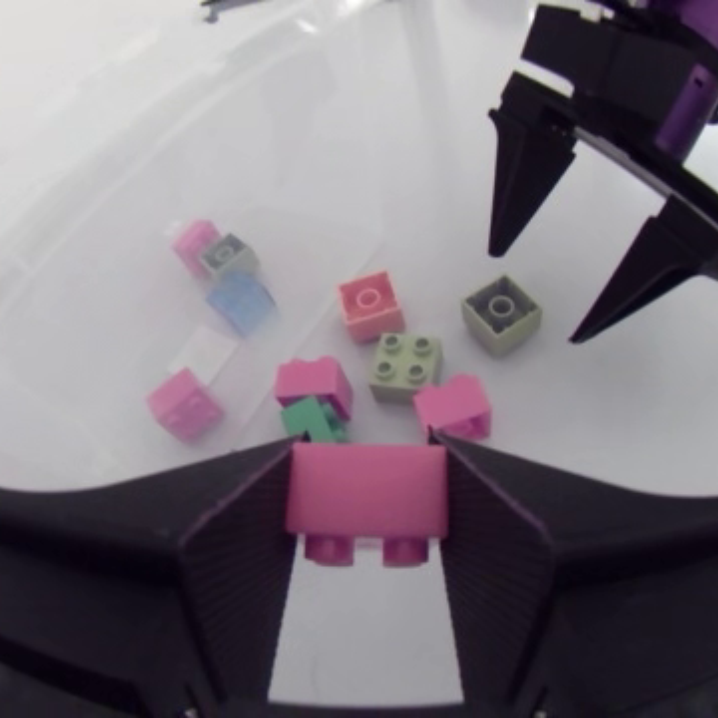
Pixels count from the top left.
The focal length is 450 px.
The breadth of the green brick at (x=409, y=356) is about 1.3 inches.
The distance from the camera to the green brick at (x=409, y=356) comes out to 9.0 inches.
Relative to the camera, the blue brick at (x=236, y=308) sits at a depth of 11.4 inches.
